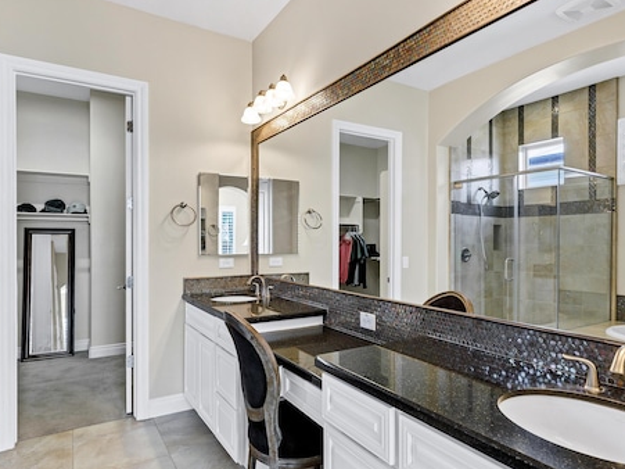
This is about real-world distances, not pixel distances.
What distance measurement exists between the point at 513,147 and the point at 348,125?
1.04 meters

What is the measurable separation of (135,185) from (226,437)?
6.17ft

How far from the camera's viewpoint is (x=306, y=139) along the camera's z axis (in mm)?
2757

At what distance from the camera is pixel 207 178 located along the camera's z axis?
3319 mm

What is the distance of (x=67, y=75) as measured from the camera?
9.46ft

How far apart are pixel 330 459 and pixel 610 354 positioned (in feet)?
3.09

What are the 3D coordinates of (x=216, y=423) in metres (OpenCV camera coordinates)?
(-0.55, 1.11, 2.48)

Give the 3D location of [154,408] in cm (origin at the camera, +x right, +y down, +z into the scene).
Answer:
(-115, 127, 313)

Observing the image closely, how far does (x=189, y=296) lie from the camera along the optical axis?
10.5ft

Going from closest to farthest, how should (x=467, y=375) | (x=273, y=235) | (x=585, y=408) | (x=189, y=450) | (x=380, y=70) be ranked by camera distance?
(x=585, y=408) → (x=467, y=375) → (x=380, y=70) → (x=189, y=450) → (x=273, y=235)

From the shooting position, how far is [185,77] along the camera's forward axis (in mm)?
3294

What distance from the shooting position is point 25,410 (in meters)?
3.26

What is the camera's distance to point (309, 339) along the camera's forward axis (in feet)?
6.97

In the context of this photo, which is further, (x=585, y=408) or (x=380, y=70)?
(x=380, y=70)

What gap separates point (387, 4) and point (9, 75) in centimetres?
234

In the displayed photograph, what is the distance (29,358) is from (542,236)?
507 cm

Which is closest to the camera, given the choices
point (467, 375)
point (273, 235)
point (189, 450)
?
point (467, 375)

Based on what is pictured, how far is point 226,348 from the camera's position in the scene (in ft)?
7.70

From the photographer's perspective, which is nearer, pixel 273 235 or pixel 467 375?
pixel 467 375

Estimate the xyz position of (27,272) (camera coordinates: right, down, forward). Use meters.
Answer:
(-3.06, 0.41, 4.70)

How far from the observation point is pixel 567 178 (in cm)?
132

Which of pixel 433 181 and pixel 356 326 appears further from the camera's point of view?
pixel 356 326

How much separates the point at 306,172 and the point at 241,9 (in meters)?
1.33
